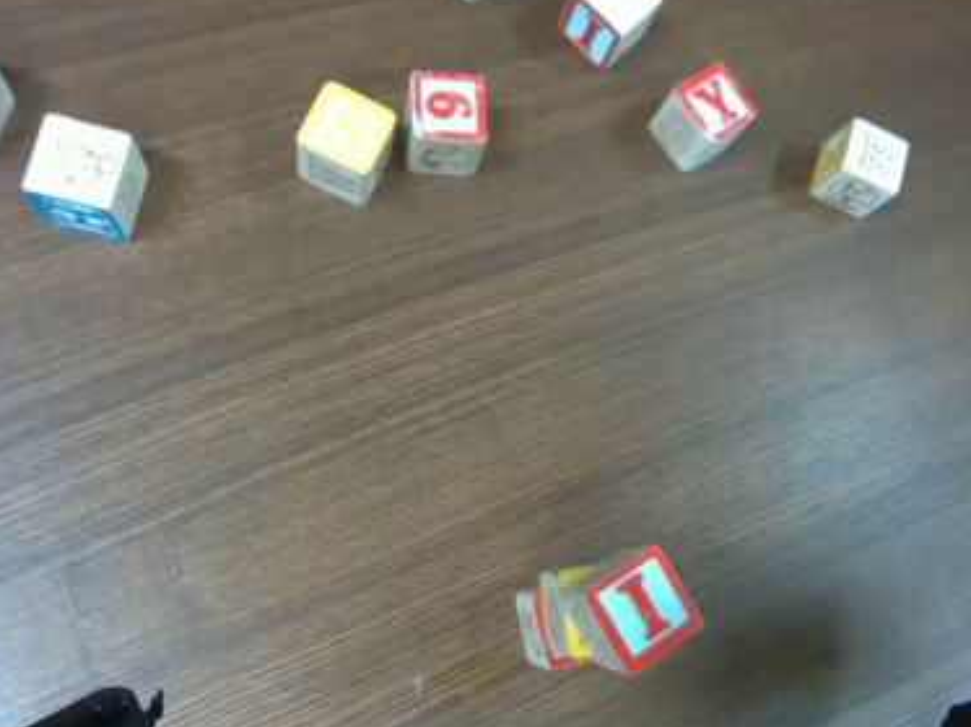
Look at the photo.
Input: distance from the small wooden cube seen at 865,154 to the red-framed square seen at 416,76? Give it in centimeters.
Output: about 21 cm
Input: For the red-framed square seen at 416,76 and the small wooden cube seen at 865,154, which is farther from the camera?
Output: the small wooden cube
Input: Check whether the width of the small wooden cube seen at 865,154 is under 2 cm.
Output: no
